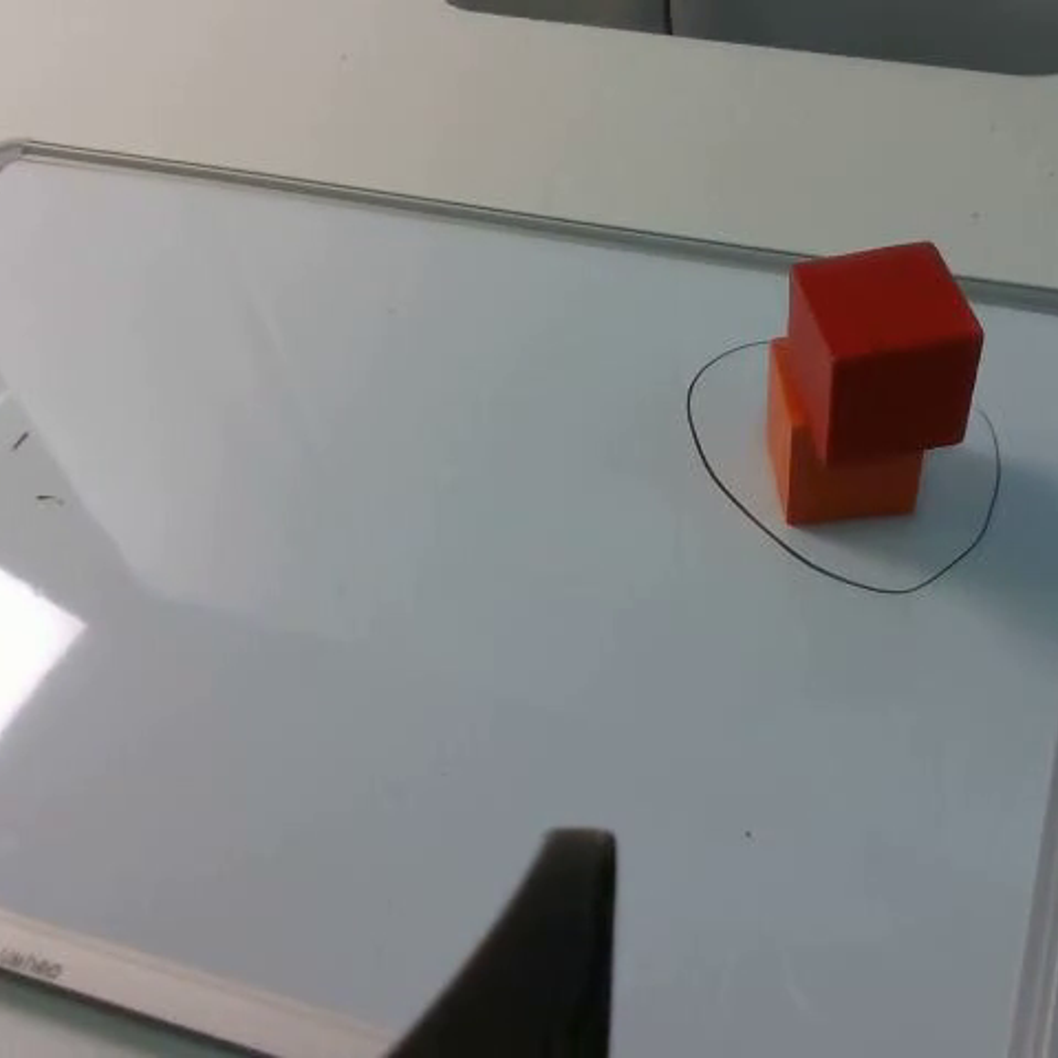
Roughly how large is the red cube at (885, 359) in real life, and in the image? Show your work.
Physical span ~ 6.6 cm
Opposite edges: (868, 253), (900, 453)
Span in the image = sqrt((900 - 868)**2 + (453 - 253)**2) = 203 px
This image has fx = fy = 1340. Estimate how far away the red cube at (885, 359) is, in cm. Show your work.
Depth = focal length * physical span / span in the image = 1340 * 6.6 / 203 = 43.6 cm
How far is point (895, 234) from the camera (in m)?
0.627
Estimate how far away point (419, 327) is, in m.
0.594
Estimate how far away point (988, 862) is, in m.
0.410
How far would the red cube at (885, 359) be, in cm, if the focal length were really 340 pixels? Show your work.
Depth = focal length * physical span / span in the image = 340 * 6.6 / 203 = 11.1 cm
